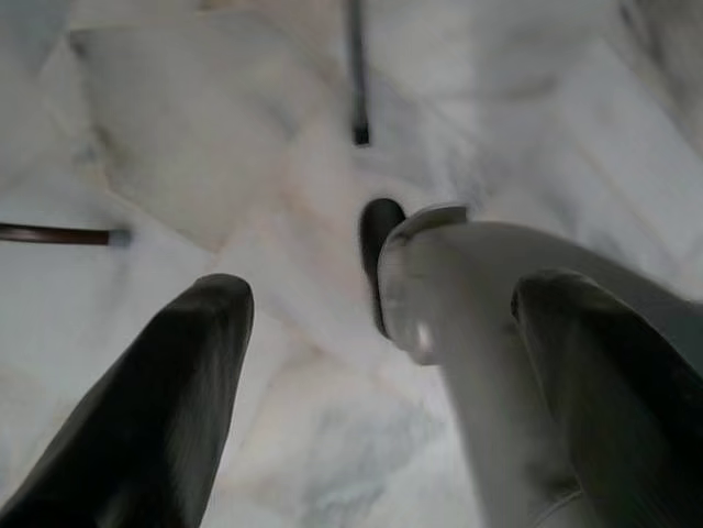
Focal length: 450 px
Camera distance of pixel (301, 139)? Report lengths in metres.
about 0.591 m
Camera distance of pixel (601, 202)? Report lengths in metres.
about 0.614 m
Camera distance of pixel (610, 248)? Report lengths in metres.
about 0.622 m
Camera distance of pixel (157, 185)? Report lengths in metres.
about 0.593 m
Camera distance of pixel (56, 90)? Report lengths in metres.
about 0.578 m
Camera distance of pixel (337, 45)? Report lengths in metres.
about 0.576 m
